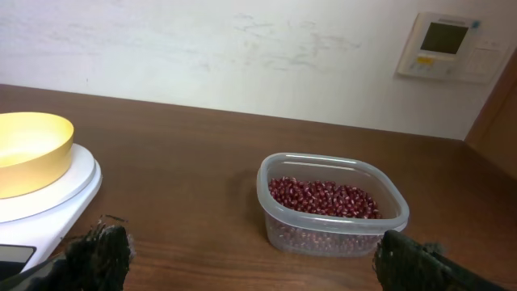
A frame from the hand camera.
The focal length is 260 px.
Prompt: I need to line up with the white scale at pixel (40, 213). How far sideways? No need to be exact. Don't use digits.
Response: Two hundred twenty-two millimetres to the left.

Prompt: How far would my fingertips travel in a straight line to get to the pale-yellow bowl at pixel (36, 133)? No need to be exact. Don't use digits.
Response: Three hundred fifty-eight millimetres.

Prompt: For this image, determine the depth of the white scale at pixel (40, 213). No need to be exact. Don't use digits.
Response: Two hundred sixty-six millimetres.

